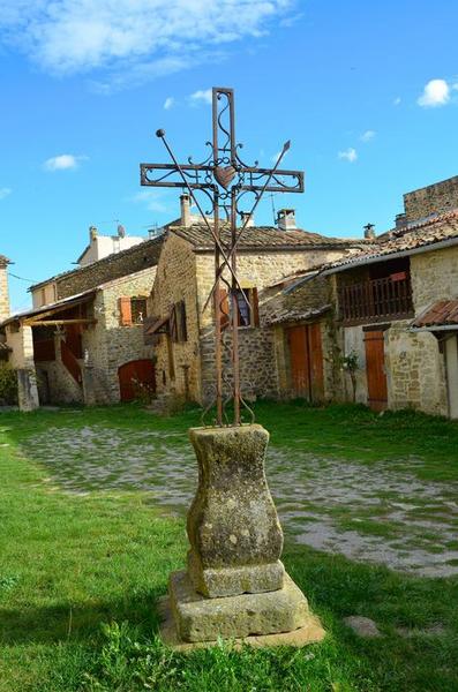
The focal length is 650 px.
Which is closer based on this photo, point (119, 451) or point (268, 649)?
point (268, 649)

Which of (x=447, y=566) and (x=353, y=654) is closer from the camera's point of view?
(x=353, y=654)

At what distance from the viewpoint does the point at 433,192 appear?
2727 cm

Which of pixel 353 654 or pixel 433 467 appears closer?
pixel 353 654

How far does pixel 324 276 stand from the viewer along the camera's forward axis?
18688mm

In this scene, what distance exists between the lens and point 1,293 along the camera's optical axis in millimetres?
30453

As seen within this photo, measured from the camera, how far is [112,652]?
351 centimetres

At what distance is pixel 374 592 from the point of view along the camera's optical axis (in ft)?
14.6

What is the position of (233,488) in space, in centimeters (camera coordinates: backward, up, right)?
(-380, -83, 3)

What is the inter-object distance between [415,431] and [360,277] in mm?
5898

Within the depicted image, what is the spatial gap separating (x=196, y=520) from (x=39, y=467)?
8.33 m

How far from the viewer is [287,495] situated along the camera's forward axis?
27.0 ft

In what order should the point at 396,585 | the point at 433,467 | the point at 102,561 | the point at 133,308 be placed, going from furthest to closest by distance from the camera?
the point at 133,308, the point at 433,467, the point at 102,561, the point at 396,585

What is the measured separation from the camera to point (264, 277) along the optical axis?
814 inches

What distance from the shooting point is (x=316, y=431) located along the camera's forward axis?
47.0 ft

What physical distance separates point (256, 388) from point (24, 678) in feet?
57.1

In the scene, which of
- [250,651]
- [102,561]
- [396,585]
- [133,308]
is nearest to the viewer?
[250,651]

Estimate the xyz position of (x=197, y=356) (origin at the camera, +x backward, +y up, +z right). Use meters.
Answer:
(-19.92, -0.33, -0.95)

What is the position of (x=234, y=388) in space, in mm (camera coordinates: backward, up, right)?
(-3951, -255, 35)

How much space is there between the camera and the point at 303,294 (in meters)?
20.5

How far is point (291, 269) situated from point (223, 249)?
17.1 m

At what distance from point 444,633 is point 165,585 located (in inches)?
75.4

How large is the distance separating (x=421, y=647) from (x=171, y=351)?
64.9ft
